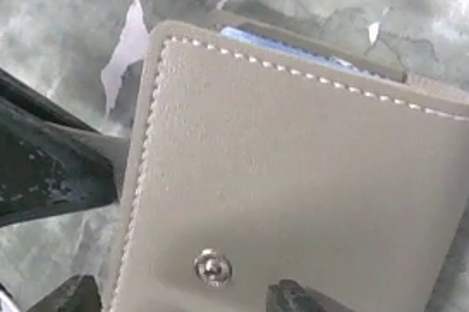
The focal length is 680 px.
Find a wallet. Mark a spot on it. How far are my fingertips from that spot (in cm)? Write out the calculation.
Where the fingertips would meet: at (194, 284), depth ≈ 14.9 cm
Wallet: at (296, 160), depth ≈ 14.1 cm
Ahead = object depth - fingertip depth = 14.1 - 14.9 = -0.8 cm
Right of the fingertips ≈ 2.1 cm
Down from the fingertips ≈ -2.7 cm
Total distance = √(ahead² + right² + down²) = √((-0.8)² + 2.1² + (-2.7)²) = 3.5 cm
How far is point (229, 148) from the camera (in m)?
0.145
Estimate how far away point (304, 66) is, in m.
0.134
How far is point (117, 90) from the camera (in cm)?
22.4
